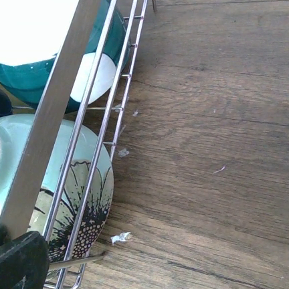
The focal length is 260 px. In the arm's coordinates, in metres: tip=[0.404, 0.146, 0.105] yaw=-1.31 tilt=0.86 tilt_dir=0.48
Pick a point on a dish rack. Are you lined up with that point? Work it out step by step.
Dish rack: pixel (52, 114)
Spot straight below the gripper: (202, 255)
Error right in the image ≈ -0.044 m
Error up in the image ≈ 0.051 m
Image right, in the arm's axes = (cos(yaw), sin(yaw)) = (cos(-1.31), sin(-1.31)) = (0.258, -0.966)
Image up, in the arm's axes = (-sin(yaw), cos(yaw)) = (0.966, 0.258)
Move = error right × image right + error up × image up = -0.044 × (0.258, -0.966) + 0.051 × (0.966, 0.258) = (0.038, 0.056) m
New position = tip + move = (0.404, 0.146) + (0.038, 0.056) = (0.442, 0.202) m
Distance to move = √(0.038² + 0.056²) = 0.068 m
Lined up (within 0.02 m)? 0.068 ≥ 0.02, so no
